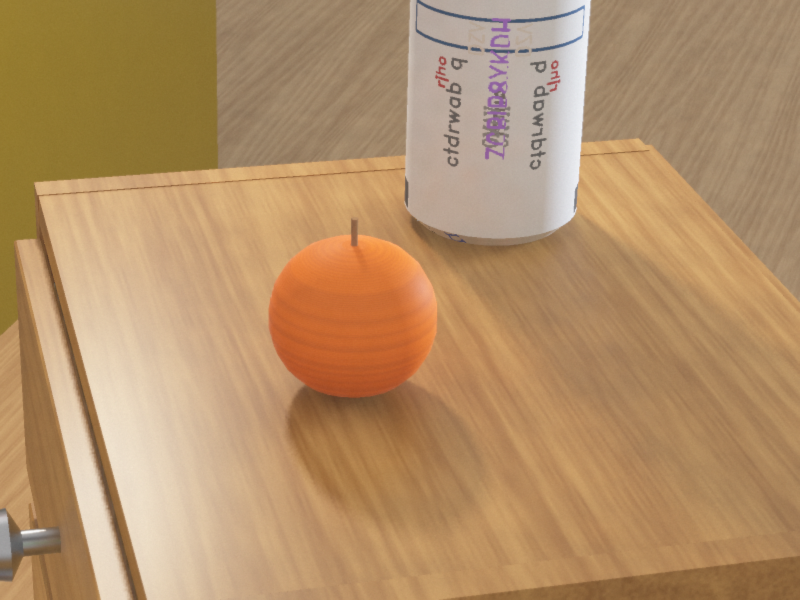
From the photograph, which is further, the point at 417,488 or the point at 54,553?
the point at 54,553

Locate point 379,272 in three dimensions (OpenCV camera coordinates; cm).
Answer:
(-0.7, -0.9, 75.6)

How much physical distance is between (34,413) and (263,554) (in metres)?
0.24

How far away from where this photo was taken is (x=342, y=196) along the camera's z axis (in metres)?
0.94

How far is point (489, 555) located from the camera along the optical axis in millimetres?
691

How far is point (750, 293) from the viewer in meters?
0.87

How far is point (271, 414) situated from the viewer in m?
0.77

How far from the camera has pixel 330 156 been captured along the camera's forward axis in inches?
147.39

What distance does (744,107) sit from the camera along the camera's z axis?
400.7 centimetres

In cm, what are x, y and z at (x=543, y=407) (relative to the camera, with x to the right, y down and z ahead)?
(5.1, 3.8, 78.0)

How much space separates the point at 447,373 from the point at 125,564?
0.15 metres

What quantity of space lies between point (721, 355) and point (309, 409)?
159mm

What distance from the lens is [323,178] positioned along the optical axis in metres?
0.96

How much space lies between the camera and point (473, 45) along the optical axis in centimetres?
86.1

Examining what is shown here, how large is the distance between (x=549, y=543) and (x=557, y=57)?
9.58 inches

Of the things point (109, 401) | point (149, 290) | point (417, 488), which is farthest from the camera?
point (149, 290)

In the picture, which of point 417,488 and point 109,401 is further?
point 109,401

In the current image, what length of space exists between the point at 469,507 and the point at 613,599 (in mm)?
60

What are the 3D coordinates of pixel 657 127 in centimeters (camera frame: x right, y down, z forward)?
(45.7, -30.6, 390.5)

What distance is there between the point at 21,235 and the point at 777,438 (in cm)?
136.6

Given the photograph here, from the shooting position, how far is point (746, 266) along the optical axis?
89.1 cm

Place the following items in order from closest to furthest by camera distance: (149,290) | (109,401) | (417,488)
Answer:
(417,488) → (109,401) → (149,290)
